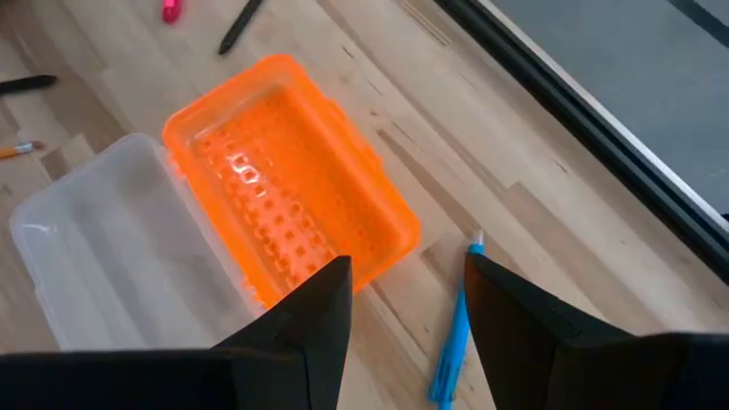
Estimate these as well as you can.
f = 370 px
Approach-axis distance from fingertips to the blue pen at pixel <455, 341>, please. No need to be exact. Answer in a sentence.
The gripper's remaining advance to be level with the blue pen at pixel <455, 341> is 134 millimetres.

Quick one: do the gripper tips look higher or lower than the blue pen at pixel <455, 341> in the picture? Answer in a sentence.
The gripper tips are higher in the picture.

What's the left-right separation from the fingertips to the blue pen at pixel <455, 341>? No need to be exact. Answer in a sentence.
The lateral offset of the blue pen at pixel <455, 341> from the gripper fingertips is 54 millimetres right.

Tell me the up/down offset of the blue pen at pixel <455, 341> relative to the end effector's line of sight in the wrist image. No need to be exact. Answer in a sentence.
Measured in the wrist cam image, the blue pen at pixel <455, 341>'s vertical distance from the end effector's aim line is 142 millimetres down.

